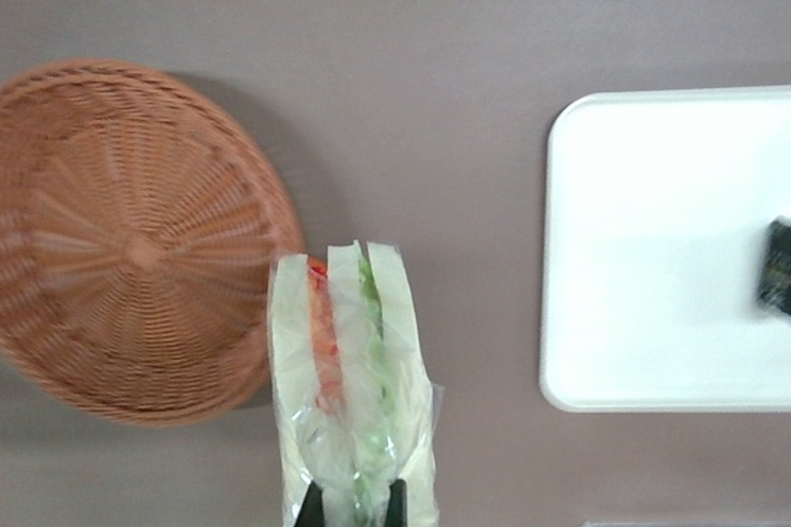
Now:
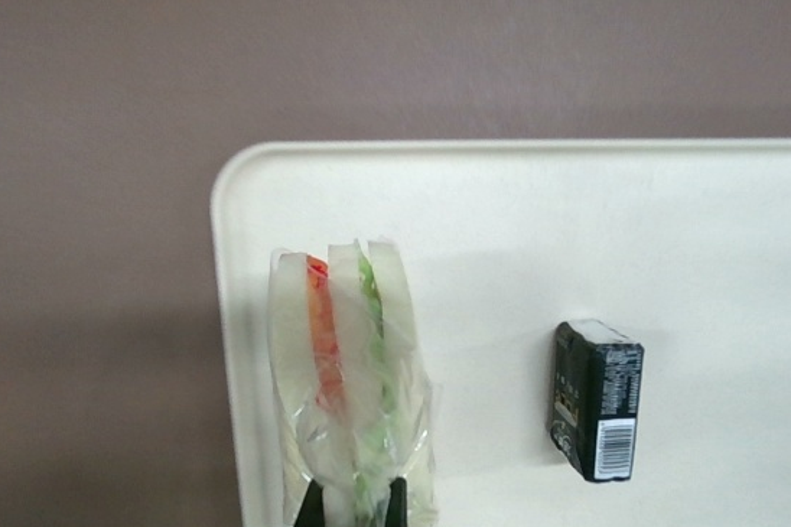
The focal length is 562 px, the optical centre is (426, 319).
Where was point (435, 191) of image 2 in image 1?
[697, 122]
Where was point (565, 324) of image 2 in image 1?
[779, 218]
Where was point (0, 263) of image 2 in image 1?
[405, 174]
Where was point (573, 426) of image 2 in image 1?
[789, 284]
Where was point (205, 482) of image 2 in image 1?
[515, 323]
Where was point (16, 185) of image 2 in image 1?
[421, 123]
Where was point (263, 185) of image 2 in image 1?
[580, 120]
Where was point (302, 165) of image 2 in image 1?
[607, 106]
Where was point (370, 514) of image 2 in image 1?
moved
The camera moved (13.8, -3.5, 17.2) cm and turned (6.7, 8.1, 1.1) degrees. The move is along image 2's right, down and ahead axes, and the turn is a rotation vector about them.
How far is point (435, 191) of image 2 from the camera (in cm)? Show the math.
Same point in image 1: (697, 122)
Lens distortion: small
With the camera's turn undone = (697, 122) rotated by (-6.7, -8.1, -1.1) degrees = (595, 198)
Parallax in x = 595 - 435 = 160 px
Pixels from centre = 595 - 426 = 169 px
Depth = (focal length · move right - pixels from centre · move ahead) / parallax = (562 · 13.8 - 169 · 17.2) / 160 = (7755.6 - 2906.8) / 160 = 4848.8 / 160 = 30.3 cm
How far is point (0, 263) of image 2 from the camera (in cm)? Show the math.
Same point in image 1: (405, 174)
Lens distortion: small
With the camera's turn undone = (405, 174) rotated by (-6.7, -8.1, -1.1) degrees = (324, 242)
Parallax in x = 324 - 0 = 324 px
Pixels from centre = 324 - 426 = -102 px
Depth = (focal length · move right - pixels from centre · move ahead) / parallax = (562 · 13.8 - (-102) · 17.2) / 324 = (7755.6 - (-1754.4)) / 324 = 9510 / 324 = 29.4 cm
